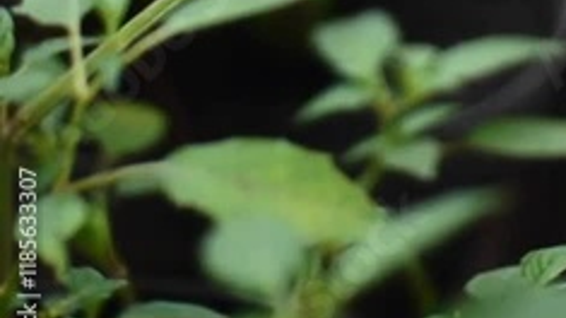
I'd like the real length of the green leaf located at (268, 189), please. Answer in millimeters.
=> The true length of the green leaf located at (268, 189), not its pixel size, is 45 mm.
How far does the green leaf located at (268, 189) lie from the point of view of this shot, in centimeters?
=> Looking through the camera, the green leaf located at (268, 189) is about 51.1 cm away.
